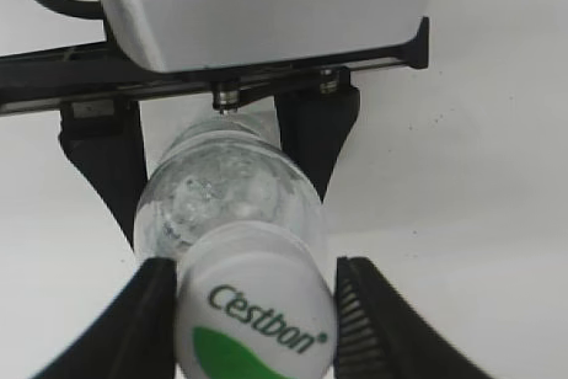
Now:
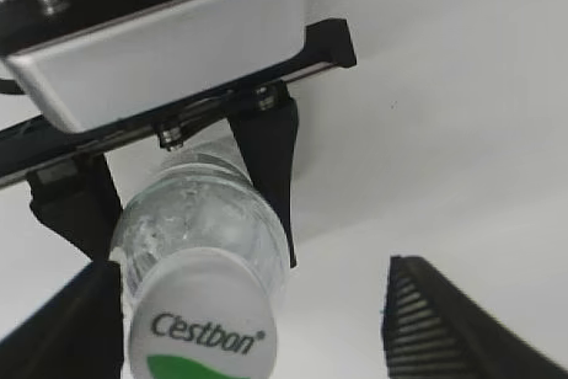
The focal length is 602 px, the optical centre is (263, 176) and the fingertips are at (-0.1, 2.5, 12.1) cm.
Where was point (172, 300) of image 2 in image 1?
[236, 275]
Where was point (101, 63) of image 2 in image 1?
[205, 0]
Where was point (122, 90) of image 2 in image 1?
[219, 36]
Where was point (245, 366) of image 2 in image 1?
[296, 366]
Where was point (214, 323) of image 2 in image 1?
[277, 311]
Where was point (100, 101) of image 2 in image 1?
[192, 42]
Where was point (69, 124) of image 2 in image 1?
[152, 60]
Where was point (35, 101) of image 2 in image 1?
[113, 26]
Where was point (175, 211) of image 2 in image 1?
[222, 176]
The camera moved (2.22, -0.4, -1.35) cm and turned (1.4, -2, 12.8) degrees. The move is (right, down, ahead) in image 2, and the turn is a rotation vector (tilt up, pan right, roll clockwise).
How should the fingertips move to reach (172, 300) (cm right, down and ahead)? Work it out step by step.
In image 1: (236, 275)
Lens distortion: small
With the camera's turn undone = (236, 275) rotated by (-1.4, 2, -12.8) degrees = (281, 291)
Disparity in x = 281 − 172 = 109 px
Pixels from centre = 281 − 263 = 18 px
Depth = (focal length × move right − pixels from centre × move ahead) / disparity = (602 × 2.22 − 18 × (-1.35)) / 109 = (1336.44 − (-24.3)) / 109 = 1360.74 / 109 = 12.5 cm
Right of the camera = (x − centre x) × depth / focal length = (172 − 263) × 12.5 / 602 = -1.9 cm
Down from the camera = (y − centre y) × depth / focal length = (300 − 176) × 12.5 / 602 = 2.6 cm
From the fingertips = (right, down, depth) − fingertips = (-1.9, 2.6, 12.5) − (-0.1, 2.5, 12.1) = (-1.8, 0.1, 0.4) cm
Would the fingertips close on that exact spot? yes
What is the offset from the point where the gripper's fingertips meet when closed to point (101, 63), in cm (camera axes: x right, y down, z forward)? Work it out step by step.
In image 1: (205, 0)
Lens distortion: small
With the camera's turn undone = (205, 0) rotated by (-1.4, 2, -12.8) degrees = (191, 31)
Disparity in x = 191 − 101 = 90 px
Pixels from centre = 191 − 263 = -72 px
Depth = (focal length × move right − pixels from centre × move ahead) / disparity = (602 × 2.22 − (-72) × (-1.35)) / 90 = (1336.44 − 97.2) / 90 = 1239.24 / 90 = 13.8 cm
Right of the camera = (x − centre x) × depth / focal length = (101 − 263) × 13.8 / 602 = -3.7 cm
Down from the camera = (y − centre y) × depth / focal length = (63 − 176) × 13.8 / 602 = -2.6 cm
From the fingertips = (right, down, depth) − fingertips = (-3.7, -2.6, 13.8) − (-0.1, 2.5, 12.1) = (-3.6, -5.1, 1.7) cm
Would the fingertips close on that exact spot? no
